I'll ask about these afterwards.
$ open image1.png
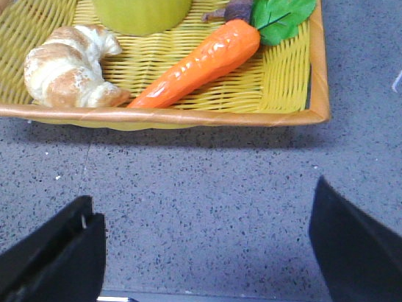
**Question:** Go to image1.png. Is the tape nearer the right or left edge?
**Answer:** Left

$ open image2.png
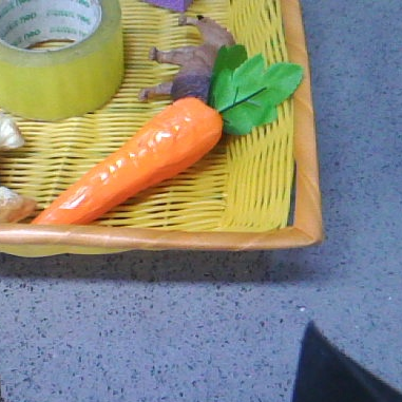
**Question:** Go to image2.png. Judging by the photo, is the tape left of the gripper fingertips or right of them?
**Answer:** Left

